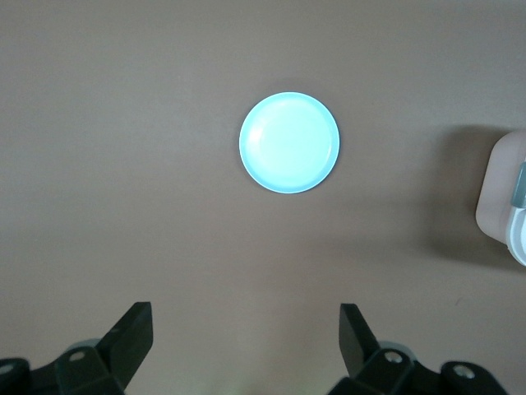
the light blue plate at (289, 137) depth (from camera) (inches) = 24
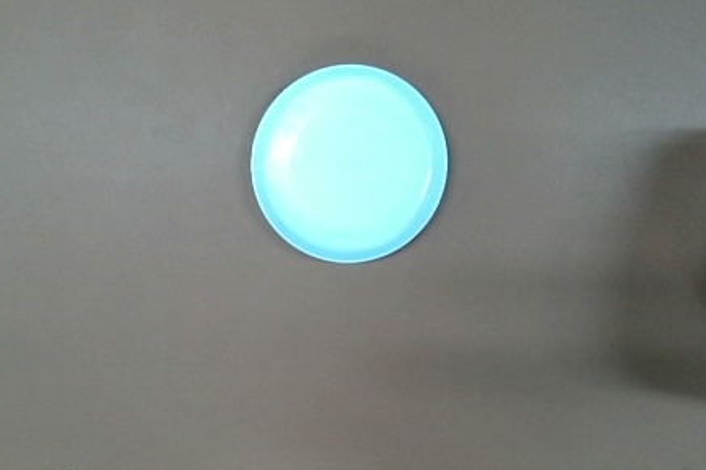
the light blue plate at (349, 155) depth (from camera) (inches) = 24
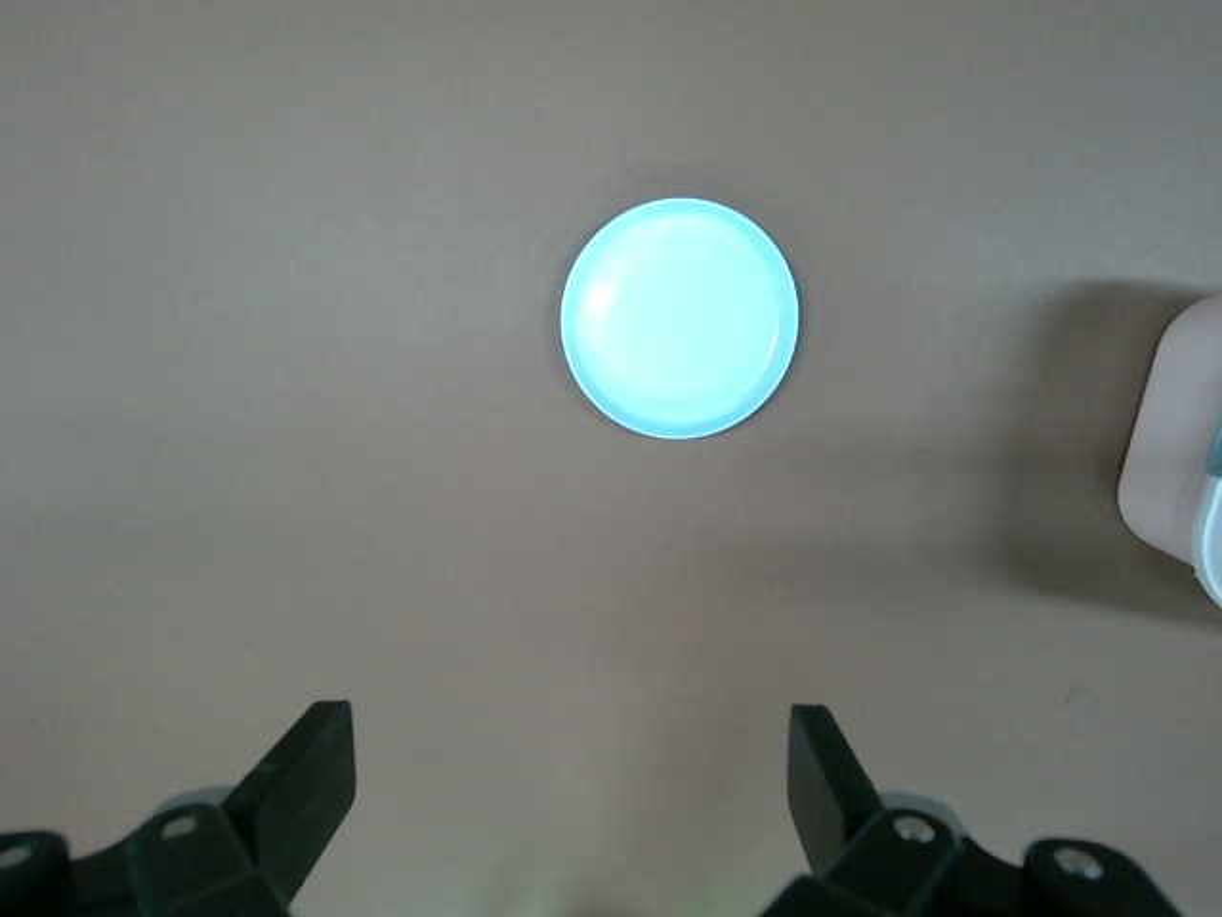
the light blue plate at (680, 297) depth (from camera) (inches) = 23
